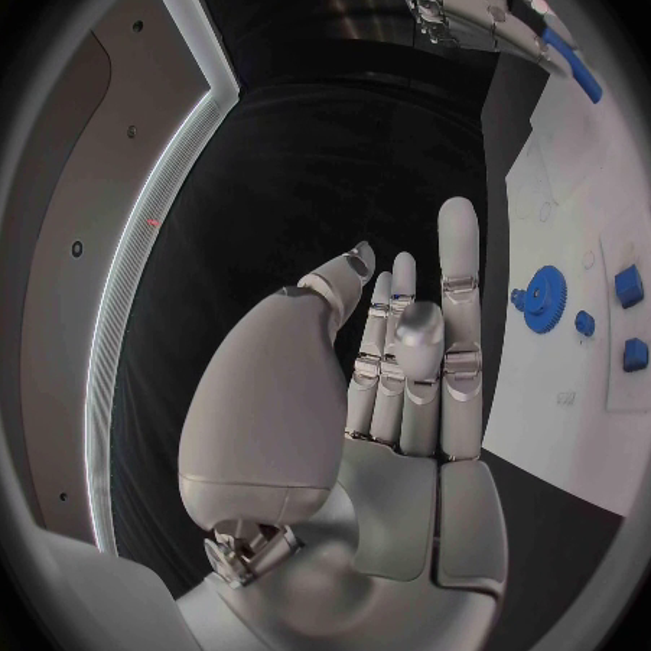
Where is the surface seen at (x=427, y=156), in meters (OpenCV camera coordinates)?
(0.381, -0.509, 0.566)

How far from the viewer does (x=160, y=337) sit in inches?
30.27

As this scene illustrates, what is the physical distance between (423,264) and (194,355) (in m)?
0.86

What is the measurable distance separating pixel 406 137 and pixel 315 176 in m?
0.40

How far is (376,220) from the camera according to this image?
57.8 cm

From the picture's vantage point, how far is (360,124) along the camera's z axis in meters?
0.68

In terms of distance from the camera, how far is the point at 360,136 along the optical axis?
663 millimetres

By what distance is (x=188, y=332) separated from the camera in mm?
708

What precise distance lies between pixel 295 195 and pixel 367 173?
27.9cm

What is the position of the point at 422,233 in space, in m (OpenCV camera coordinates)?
(0.296, -0.228, 0.531)

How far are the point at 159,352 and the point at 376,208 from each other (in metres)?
1.07

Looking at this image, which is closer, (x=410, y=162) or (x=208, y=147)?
(x=410, y=162)

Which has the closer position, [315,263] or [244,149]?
[315,263]

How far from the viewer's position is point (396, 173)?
1.928 feet

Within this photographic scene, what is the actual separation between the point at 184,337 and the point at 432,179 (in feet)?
3.57

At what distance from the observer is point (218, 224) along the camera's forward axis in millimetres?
781

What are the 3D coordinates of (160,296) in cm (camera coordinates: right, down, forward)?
(-88.4, -12.1, 83.1)

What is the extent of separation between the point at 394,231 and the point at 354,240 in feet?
0.42

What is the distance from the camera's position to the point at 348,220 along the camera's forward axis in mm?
604

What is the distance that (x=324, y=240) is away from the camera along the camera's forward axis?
24.12 inches
